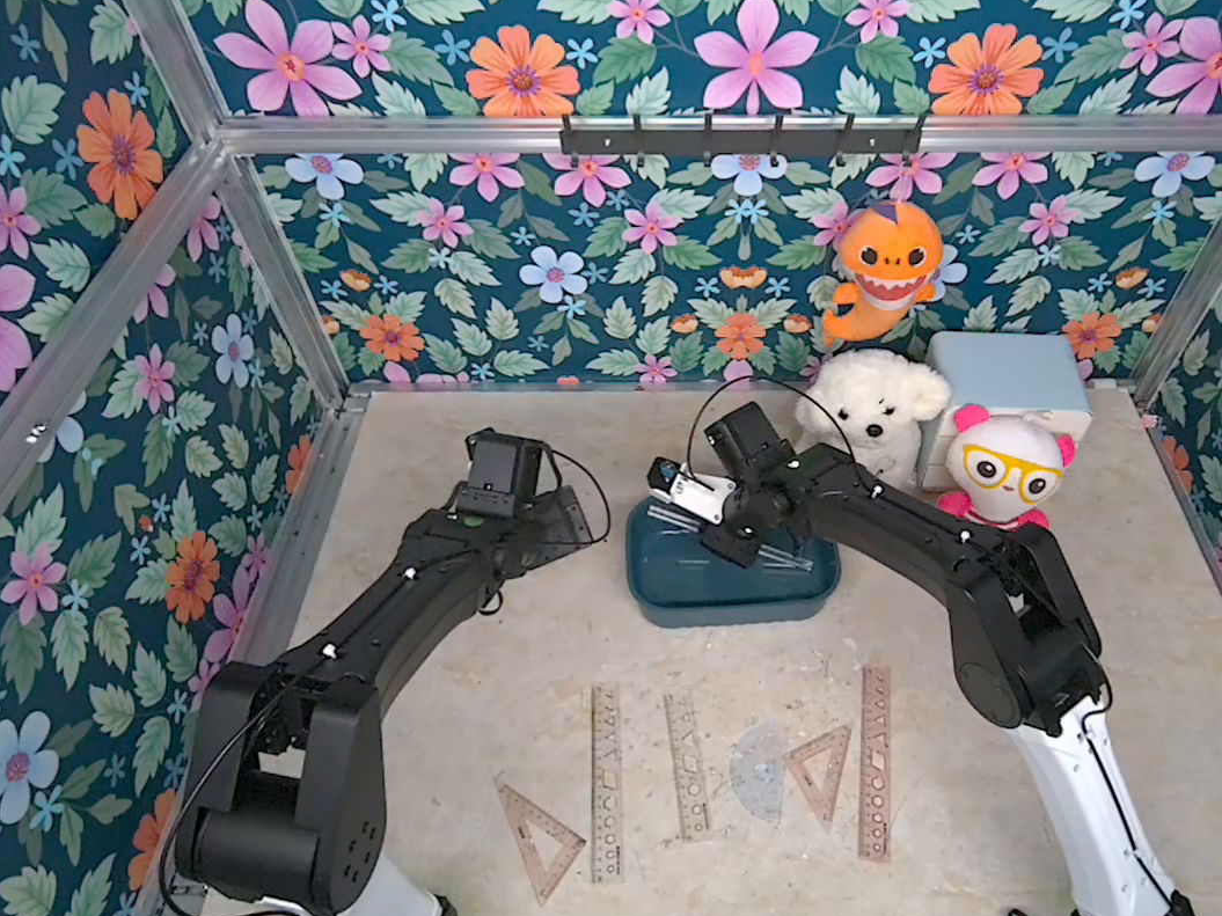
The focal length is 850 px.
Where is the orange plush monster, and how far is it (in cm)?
(892, 253), 98.6 cm
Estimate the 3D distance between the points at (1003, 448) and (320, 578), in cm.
82.3
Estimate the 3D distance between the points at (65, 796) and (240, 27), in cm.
76.1
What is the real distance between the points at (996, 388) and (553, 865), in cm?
71.1
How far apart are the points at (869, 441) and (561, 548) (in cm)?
37.8
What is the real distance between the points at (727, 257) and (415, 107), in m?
0.412
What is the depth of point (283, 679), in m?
0.479
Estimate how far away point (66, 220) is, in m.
0.759
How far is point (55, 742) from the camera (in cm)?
75.6
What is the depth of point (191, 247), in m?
0.949
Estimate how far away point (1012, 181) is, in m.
1.025
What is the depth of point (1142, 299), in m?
1.154
